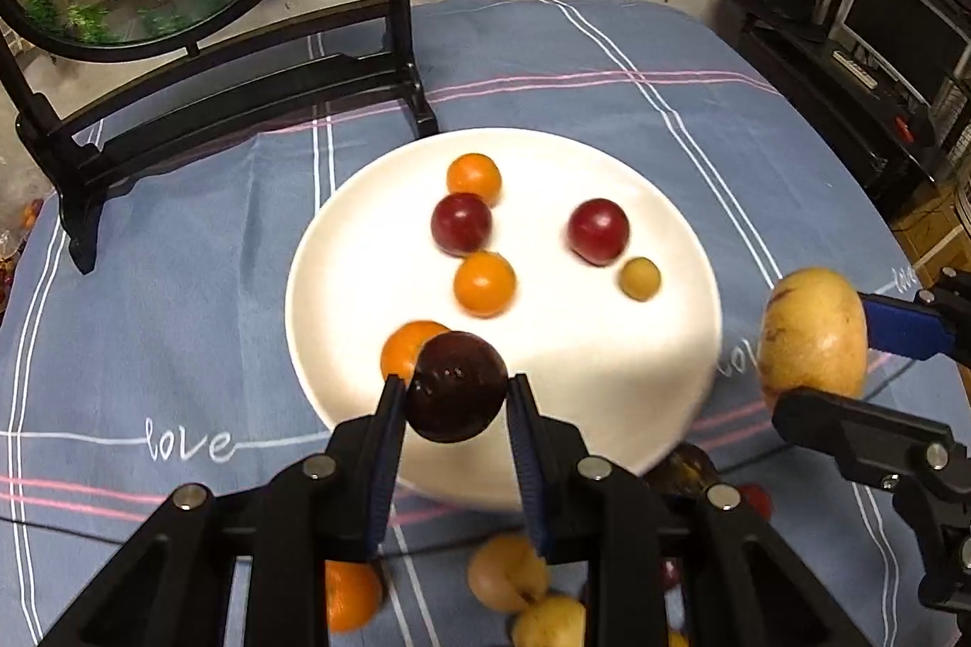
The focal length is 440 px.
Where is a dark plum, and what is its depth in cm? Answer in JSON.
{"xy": [456, 392], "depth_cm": 10.9}
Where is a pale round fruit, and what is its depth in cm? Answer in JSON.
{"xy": [507, 577], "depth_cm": 16.0}
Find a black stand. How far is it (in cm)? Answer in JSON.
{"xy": [86, 175], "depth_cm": 29.7}
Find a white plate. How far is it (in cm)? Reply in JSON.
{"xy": [617, 367], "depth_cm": 23.6}
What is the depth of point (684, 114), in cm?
34.9
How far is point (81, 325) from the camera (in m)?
0.26
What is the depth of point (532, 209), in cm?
29.9
